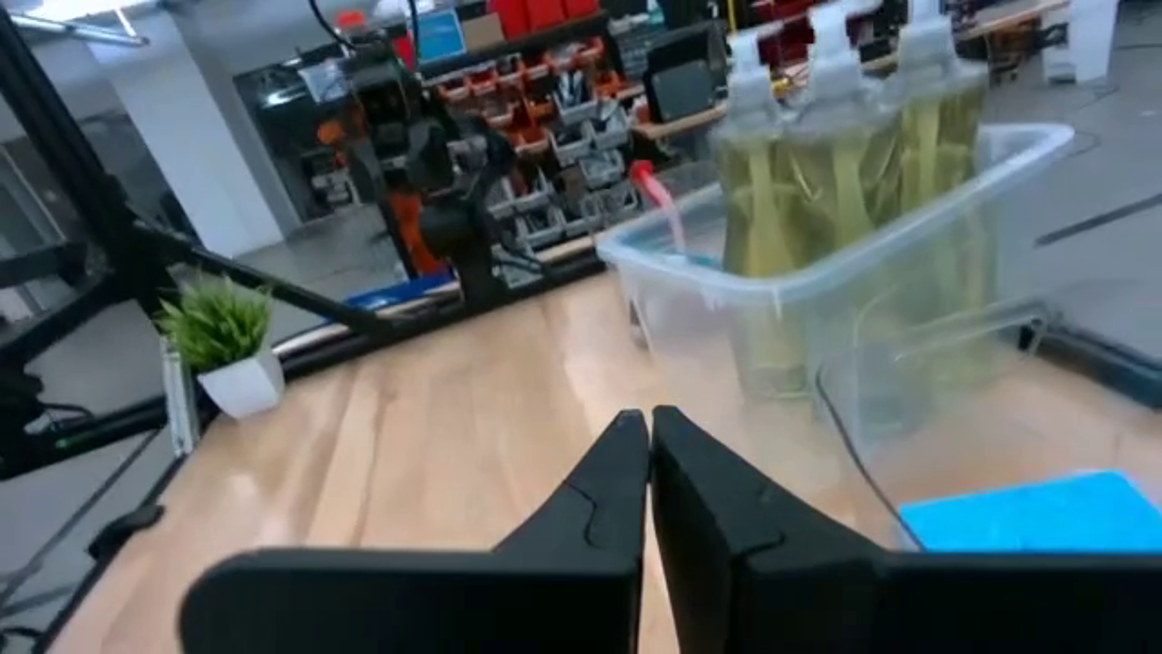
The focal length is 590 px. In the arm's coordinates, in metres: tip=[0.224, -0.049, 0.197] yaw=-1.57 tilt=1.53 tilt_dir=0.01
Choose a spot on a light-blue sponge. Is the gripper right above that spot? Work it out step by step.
Light-blue sponge: pixel (1083, 511)
Spot straight below the gripper: below the image
Error right in the image ≈ 0.174 m
Error up in the image ≈ 0.117 m
Image right, in the arm's axes = (cos(yaw), sin(yaw)) = (cos(-1.57), sin(-1.57)) = (0.001, -1.000)
Image up, in the arm's axes = (-sin(yaw), cos(yaw)) = (1.000, 0.001)
Move = error right * image right + error up * image up = 0.174 * (0.001, -1.000) + 0.117 * (1.000, 0.001) = (0.117, -0.174) m
Target = tip + move = (0.224, -0.049) + (0.117, -0.174) = (0.341, -0.223) m
Distance to move = sqrt(0.117^2 + (-0.174)^2) = 0.210 m
Lined up (within 0.02 m)? 0.210 >= 0.02, so no
